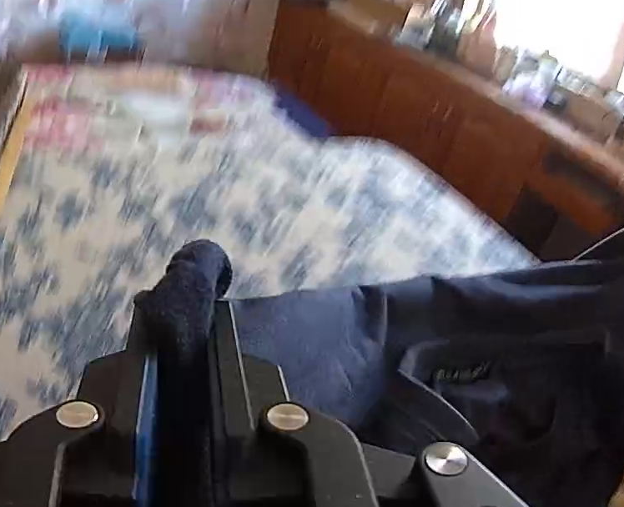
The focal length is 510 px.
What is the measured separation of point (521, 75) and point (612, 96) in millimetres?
387

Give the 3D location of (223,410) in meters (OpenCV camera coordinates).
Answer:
(-0.013, 0.025, 0.080)

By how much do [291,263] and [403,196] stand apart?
236 mm

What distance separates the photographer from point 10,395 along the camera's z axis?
0.781ft

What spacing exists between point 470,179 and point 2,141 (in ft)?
5.057

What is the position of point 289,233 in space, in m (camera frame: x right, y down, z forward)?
(-0.020, -0.018, 0.469)

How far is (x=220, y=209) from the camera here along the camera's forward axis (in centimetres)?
46.0

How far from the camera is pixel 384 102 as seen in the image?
1921 millimetres

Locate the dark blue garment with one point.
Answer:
(489,348)

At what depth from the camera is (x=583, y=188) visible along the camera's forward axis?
4.599ft

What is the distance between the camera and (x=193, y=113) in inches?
52.13

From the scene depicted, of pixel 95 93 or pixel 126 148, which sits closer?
pixel 126 148

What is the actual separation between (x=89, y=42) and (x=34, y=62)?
0.874 feet

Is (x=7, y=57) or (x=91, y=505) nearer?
(x=91, y=505)

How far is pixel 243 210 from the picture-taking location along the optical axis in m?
0.473

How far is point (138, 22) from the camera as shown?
194.6 centimetres

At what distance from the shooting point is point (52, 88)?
47.26 inches

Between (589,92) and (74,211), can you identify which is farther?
(589,92)
